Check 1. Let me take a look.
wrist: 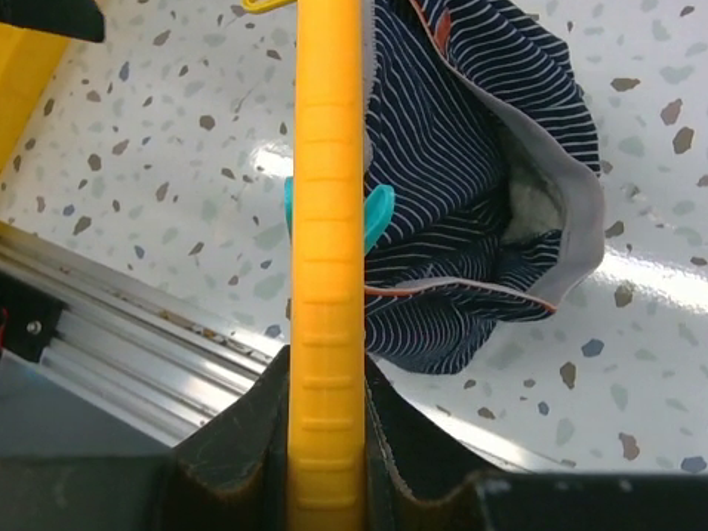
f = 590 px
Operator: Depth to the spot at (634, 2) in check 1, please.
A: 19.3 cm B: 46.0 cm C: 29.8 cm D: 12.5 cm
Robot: B
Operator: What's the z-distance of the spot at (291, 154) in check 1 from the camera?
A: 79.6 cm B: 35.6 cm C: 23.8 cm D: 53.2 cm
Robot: D
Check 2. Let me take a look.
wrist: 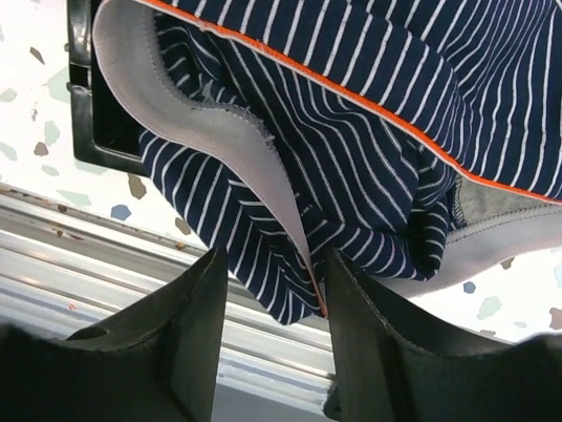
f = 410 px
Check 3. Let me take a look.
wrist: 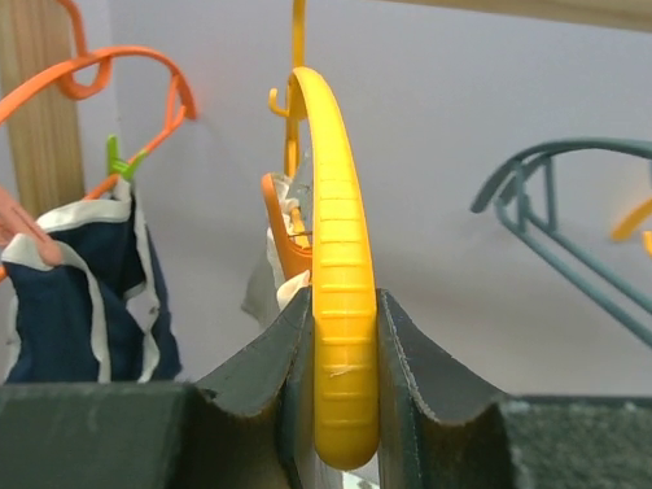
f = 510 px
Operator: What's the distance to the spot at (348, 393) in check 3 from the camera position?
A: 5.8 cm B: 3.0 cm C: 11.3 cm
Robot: C
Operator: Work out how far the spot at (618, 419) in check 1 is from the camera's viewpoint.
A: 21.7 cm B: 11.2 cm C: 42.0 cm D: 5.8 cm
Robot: C
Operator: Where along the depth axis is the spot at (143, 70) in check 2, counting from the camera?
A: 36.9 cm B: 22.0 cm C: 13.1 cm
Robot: C
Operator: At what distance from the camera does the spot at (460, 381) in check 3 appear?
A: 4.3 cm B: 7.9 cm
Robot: B
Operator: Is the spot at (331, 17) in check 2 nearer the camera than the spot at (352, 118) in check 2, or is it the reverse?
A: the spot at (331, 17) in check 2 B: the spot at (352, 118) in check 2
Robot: A
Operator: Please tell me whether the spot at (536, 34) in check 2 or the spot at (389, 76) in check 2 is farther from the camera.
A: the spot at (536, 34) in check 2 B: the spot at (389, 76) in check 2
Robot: A
